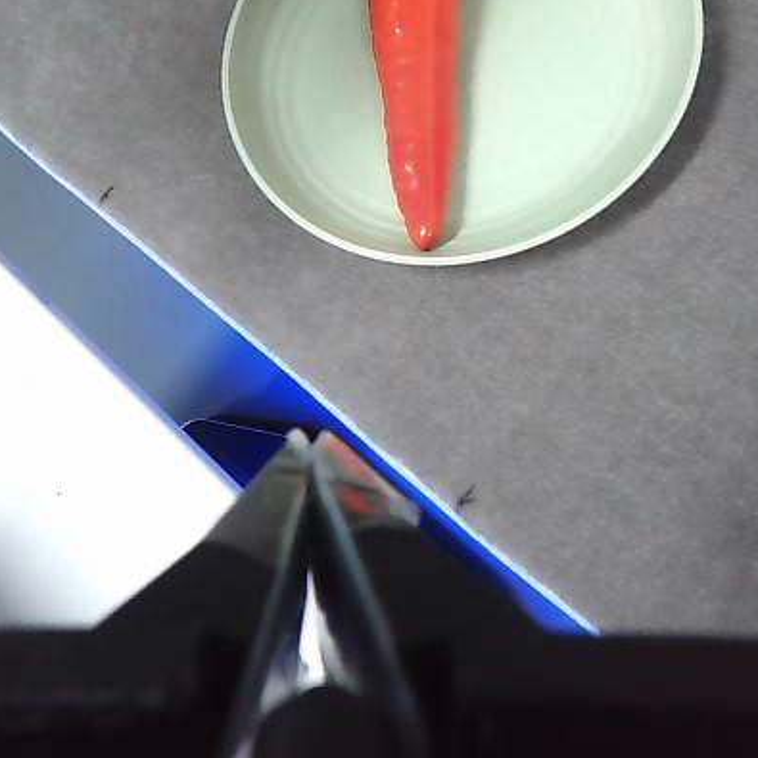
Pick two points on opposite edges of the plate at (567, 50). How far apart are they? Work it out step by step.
Real span ≈ 20.0 cm
Opposite edges: (224, 118), (699, 0)
Span in the image = √((699 - 224)² + (118 - 0)²) = 489 px
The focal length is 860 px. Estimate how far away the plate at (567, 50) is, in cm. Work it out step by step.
Distance from the camera = focal length · real span / span in the image = 860 · 20.0 / 489 = 35.2 cm
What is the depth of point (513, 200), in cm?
36.1
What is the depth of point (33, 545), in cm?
37.8
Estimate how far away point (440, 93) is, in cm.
36.2
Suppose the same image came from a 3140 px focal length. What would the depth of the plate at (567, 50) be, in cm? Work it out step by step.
Distance from the camera = focal length · real span / span in the image = 3140 · 20.0 / 489 = 128.4 cm
